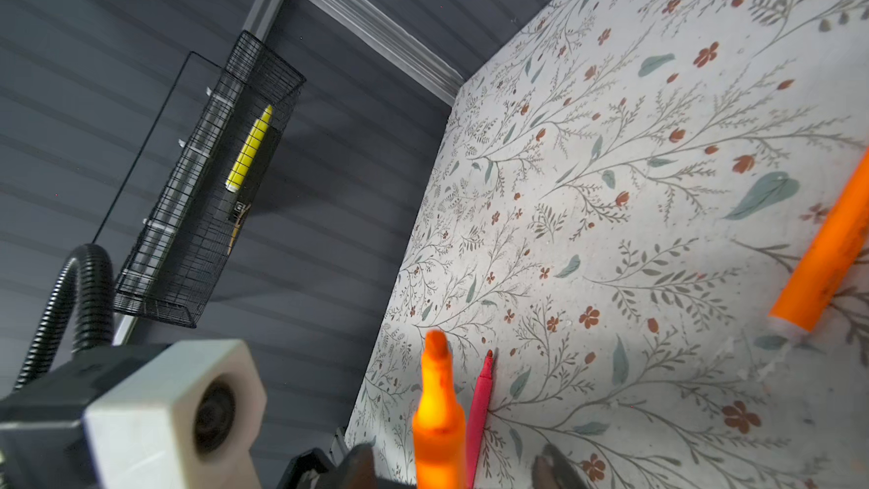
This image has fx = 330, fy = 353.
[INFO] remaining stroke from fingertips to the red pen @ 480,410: 16.0 cm
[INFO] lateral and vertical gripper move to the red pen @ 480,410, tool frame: right: 2.6 cm and down: 15.8 cm
